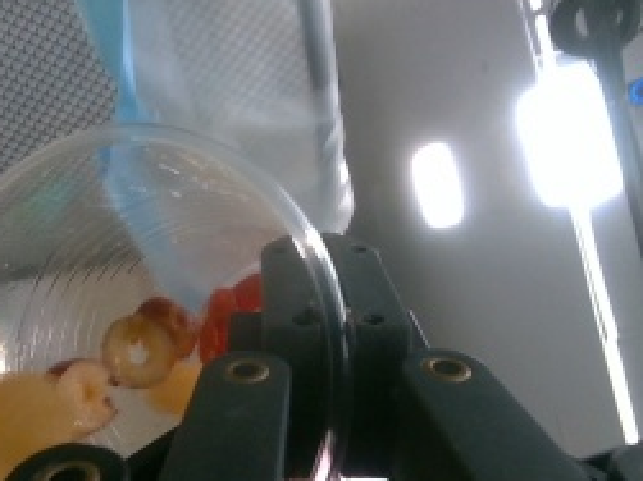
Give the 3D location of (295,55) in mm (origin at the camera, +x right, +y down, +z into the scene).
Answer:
(-9, -59, 178)

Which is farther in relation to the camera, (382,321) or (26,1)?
(26,1)

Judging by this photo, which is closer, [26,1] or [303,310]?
[303,310]

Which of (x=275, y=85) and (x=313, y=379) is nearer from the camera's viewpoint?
(x=313, y=379)

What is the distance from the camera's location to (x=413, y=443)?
0.07 m

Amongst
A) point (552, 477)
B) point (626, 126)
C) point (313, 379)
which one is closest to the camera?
point (552, 477)

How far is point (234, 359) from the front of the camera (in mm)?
73

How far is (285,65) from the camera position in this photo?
178mm

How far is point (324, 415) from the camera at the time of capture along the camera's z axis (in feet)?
0.26

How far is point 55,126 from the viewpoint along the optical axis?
0.18 metres

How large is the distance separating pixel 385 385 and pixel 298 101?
0.12 meters

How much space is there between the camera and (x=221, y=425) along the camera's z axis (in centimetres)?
6.0

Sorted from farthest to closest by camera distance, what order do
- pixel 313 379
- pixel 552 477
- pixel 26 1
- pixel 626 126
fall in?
pixel 626 126
pixel 26 1
pixel 313 379
pixel 552 477

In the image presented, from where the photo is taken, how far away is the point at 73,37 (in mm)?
173

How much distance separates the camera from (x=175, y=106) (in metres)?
0.17

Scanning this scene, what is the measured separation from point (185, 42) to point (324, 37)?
4.5cm

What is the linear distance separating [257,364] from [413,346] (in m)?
0.02

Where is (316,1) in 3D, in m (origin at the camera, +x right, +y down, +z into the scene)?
(-0.002, -0.075, 0.175)

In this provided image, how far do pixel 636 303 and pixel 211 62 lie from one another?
153.8cm

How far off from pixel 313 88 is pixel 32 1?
0.10m

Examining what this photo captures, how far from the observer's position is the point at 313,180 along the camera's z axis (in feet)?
0.67

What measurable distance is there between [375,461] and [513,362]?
78.04 inches

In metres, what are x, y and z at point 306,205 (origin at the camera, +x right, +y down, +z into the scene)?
(-0.006, -0.013, 0.212)
